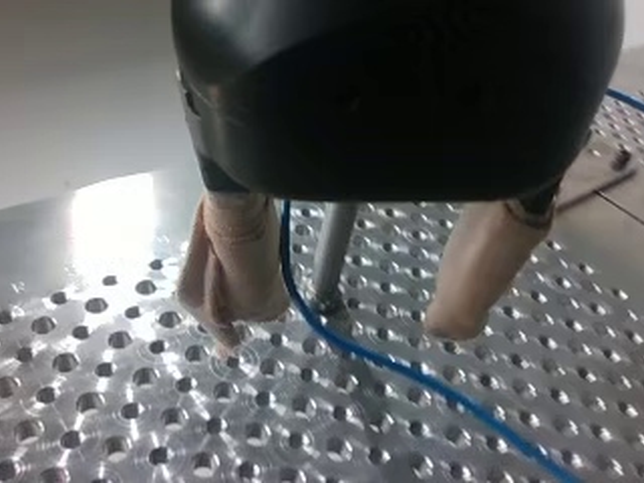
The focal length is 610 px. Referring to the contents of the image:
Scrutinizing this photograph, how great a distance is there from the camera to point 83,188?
0.289 m

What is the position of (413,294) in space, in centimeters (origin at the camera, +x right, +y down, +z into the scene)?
(4.1, 2.4, 27.1)

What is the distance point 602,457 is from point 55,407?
0.194m

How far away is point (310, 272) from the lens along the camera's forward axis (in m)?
0.270

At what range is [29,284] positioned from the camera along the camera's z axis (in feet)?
0.787

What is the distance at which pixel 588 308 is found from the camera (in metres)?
0.285

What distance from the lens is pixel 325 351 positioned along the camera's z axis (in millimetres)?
239

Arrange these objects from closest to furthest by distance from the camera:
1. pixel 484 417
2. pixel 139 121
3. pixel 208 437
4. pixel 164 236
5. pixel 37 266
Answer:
1. pixel 208 437
2. pixel 484 417
3. pixel 37 266
4. pixel 164 236
5. pixel 139 121

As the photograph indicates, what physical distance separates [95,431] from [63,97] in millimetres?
226

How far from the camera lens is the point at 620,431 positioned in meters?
0.232

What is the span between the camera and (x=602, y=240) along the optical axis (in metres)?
0.326

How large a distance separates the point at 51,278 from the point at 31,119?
5.05 inches

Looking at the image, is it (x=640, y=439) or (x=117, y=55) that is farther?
(x=117, y=55)

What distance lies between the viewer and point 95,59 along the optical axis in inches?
15.64

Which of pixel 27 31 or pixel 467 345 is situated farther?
pixel 27 31

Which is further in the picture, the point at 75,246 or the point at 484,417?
the point at 75,246

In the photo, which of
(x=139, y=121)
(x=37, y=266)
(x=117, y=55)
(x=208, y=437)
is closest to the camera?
(x=208, y=437)

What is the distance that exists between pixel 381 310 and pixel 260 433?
3.19 inches

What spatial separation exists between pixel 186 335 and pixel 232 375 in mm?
26

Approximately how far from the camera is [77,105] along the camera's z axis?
351 millimetres

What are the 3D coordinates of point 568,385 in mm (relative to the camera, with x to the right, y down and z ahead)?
(100, 58, 246)

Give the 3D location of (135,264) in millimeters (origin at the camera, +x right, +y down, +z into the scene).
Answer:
(-78, 10, 257)

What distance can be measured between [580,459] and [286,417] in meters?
0.108
